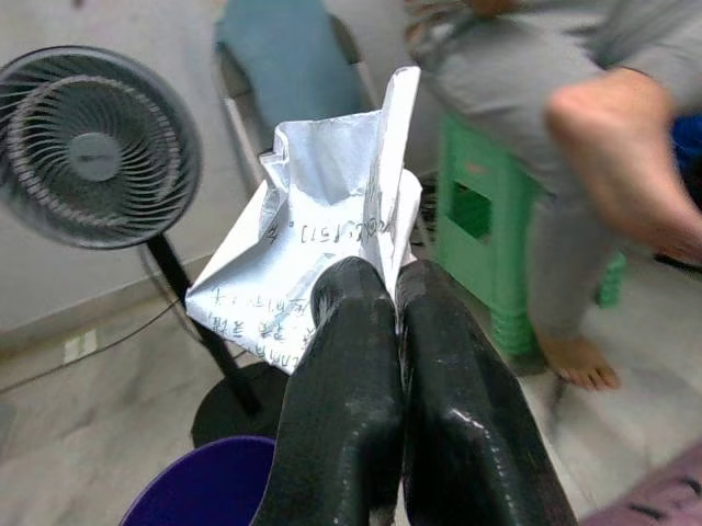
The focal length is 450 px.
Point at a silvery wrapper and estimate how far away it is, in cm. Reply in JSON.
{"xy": [337, 197], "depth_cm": 12.8}
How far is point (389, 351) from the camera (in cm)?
6.5
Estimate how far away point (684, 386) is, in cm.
86.4
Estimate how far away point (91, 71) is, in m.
0.56
